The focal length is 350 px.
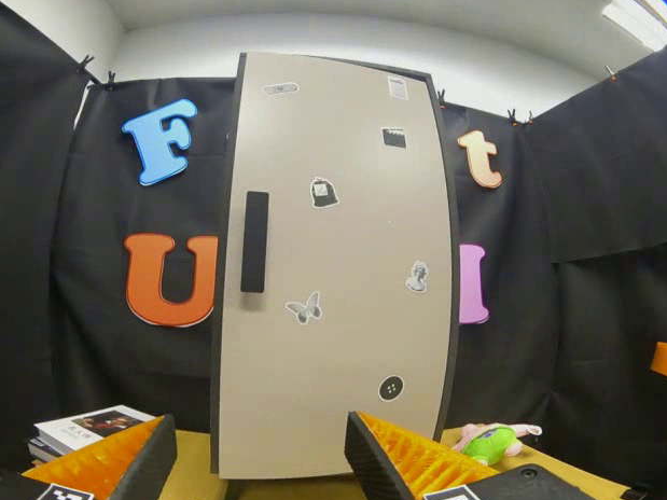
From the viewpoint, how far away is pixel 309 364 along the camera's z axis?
43.1 cm

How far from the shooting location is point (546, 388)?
95.3 cm

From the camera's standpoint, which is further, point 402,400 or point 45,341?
point 45,341

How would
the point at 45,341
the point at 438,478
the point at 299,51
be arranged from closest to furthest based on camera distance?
the point at 438,478 → the point at 45,341 → the point at 299,51

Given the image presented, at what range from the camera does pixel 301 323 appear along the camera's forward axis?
17.26 inches

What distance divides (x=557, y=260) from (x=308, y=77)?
1.005 m

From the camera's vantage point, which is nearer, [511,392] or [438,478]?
[438,478]

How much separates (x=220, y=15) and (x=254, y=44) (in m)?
0.459

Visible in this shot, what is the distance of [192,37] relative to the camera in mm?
1365

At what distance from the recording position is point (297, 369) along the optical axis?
16.71 inches

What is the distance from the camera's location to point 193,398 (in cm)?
79.5

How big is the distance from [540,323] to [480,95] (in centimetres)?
105.4

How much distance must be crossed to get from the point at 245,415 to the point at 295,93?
1.794 ft

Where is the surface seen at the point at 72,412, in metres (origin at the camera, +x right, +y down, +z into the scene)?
(-0.756, 0.556, 0.700)

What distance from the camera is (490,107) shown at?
1.235m

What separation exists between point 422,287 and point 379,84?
403 millimetres

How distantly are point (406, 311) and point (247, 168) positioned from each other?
1.062 ft

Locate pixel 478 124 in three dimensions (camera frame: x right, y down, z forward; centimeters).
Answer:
(56.1, -52.6, 113.5)

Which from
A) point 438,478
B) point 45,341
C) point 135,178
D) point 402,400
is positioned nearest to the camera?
point 438,478

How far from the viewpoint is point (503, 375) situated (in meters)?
0.950

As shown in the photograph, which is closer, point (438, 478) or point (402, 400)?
point (438, 478)

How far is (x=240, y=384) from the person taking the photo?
396 millimetres

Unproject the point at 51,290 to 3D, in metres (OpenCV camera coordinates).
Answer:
(-0.809, 0.127, 0.746)
